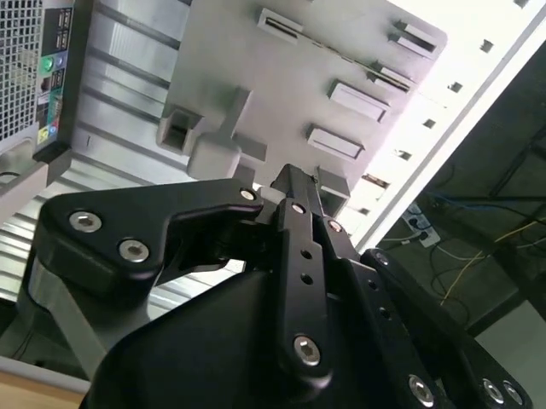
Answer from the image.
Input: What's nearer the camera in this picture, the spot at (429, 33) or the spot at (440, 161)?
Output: I'd say the spot at (429, 33).
